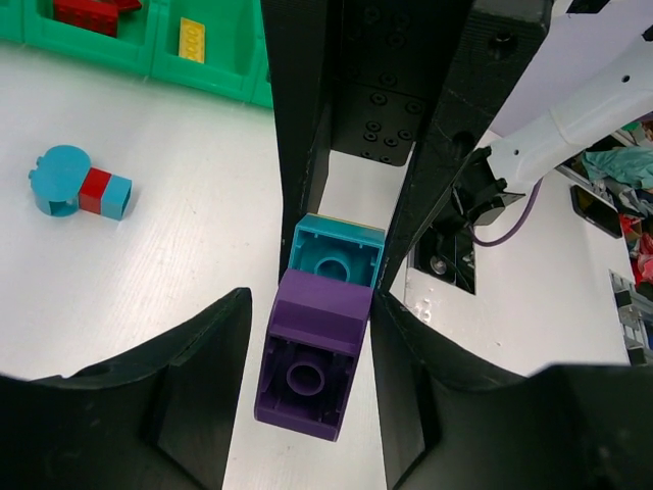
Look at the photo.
Suppose the purple lego located at (x=318, y=319) gets towed away from the yellow brick located at (x=191, y=31). Which side of the purple lego located at (x=318, y=319) is at the back, left or right?
A) left
B) right
A) left
If the image were flipped left-to-right, on which side of the yellow brick located at (x=191, y=31) would the purple lego located at (x=318, y=319) be, left or right?
A) right
B) left
B) left
In image coordinates where y increases downward, which object has the smaller y value: the yellow brick located at (x=191, y=31) or the teal lego located at (x=334, y=249)?
A) the teal lego
B) the yellow brick
B) the yellow brick
For the longest reach from an image edge to the green tray located at (x=128, y=51), should the arm enter from the right or left edge?
A) right
B) left
A) right
Would a depth camera at this viewpoint give the yellow brick located at (x=191, y=31) a greater depth reading than the teal lego located at (x=334, y=249)?
A) no
B) yes
B) yes
